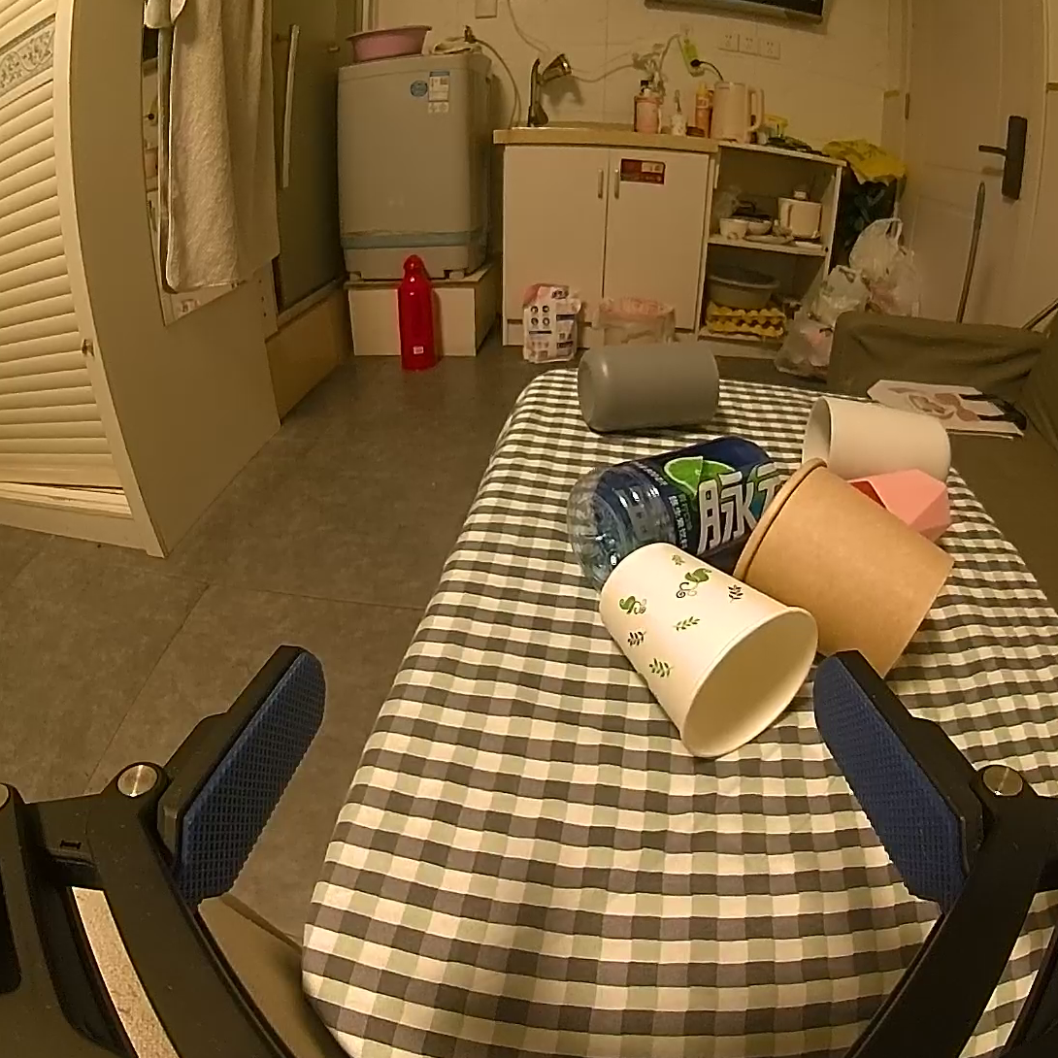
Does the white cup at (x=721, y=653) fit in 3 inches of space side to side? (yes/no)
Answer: yes
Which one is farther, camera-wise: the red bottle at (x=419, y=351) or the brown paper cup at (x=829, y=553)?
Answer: the red bottle
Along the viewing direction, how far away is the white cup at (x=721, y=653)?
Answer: 19.9 centimetres
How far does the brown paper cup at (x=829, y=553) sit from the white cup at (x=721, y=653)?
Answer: 7.3 centimetres
